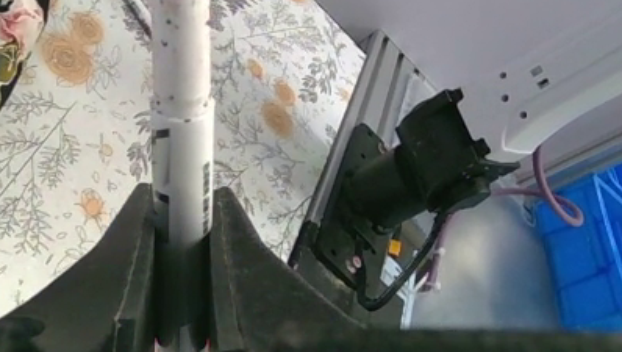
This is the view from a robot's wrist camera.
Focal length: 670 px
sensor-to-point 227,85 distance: 60.2 cm
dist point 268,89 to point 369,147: 13.1 cm
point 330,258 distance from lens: 58.1 cm
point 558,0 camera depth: 83.0 cm
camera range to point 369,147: 71.3 cm
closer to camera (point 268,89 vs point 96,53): point 96,53
